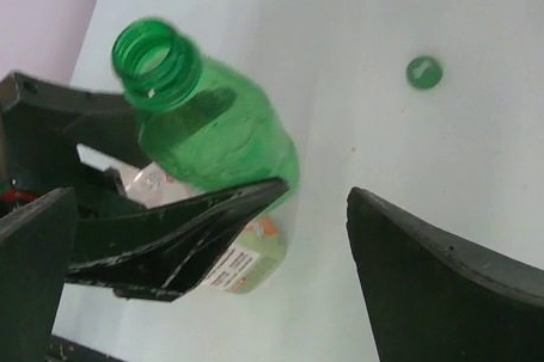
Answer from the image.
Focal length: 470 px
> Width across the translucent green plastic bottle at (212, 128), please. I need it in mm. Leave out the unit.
51
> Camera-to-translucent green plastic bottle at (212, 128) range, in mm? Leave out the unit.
189
